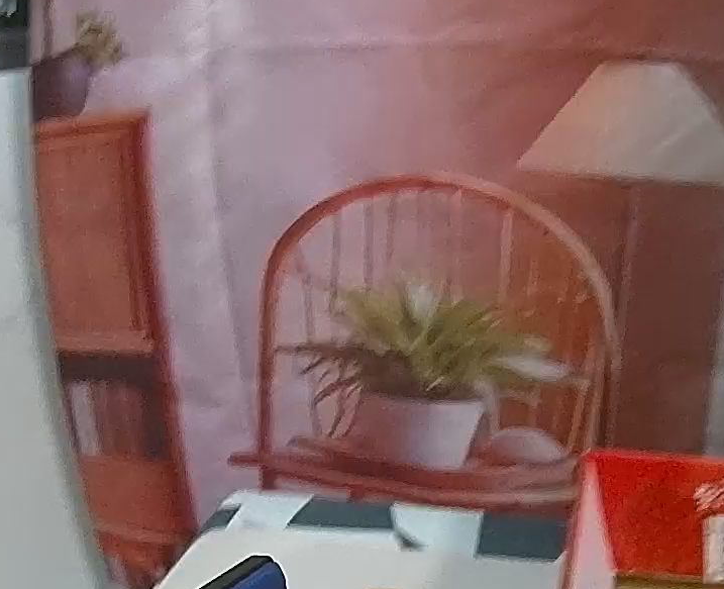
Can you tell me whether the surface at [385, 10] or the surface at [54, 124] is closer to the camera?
the surface at [385, 10]

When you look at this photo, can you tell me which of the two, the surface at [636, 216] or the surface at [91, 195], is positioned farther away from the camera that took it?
the surface at [91, 195]

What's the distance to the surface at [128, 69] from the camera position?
86 centimetres

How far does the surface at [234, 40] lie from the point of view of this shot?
81 centimetres

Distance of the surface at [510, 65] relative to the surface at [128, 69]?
45 centimetres

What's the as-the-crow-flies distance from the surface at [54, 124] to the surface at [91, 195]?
11 centimetres

